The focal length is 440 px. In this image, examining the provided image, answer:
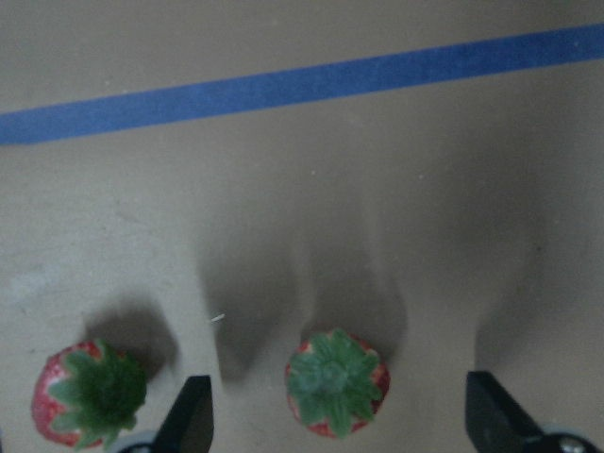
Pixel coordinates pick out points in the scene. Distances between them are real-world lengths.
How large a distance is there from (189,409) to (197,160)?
74 mm

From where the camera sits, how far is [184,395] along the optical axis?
0.13m

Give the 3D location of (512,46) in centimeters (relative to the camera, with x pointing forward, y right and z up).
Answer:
(12.9, 6.2, 5.4)

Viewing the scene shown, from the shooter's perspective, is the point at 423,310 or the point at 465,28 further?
the point at 423,310

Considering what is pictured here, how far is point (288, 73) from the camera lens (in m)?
0.13

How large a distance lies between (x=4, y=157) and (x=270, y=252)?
8.6cm

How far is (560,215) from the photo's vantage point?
5.58 inches

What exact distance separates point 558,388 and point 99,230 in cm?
16.7

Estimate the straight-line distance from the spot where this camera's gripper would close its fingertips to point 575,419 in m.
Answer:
0.09

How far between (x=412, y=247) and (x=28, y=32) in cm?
13.1

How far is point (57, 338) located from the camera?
0.484ft

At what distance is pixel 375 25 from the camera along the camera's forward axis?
12.7 centimetres

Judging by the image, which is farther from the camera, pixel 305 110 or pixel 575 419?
pixel 575 419

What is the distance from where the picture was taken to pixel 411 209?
0.14m

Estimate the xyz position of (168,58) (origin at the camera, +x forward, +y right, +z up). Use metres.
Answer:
(0.127, -0.039, 0.049)

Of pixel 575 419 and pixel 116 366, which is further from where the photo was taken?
pixel 575 419

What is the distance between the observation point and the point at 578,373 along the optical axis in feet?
0.51

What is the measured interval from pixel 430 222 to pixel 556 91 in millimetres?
54

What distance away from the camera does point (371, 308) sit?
14.8cm

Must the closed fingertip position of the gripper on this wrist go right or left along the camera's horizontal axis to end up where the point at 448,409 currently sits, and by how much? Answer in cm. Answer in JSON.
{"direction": "right", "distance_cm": 4.0}

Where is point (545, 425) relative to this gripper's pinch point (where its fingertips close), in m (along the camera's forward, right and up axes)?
(0.000, 0.077, -0.015)

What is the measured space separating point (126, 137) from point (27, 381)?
9.3cm

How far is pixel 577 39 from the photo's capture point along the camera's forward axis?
5.08 inches

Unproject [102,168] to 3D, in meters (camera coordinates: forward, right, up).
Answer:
(0.134, -0.062, 0.018)
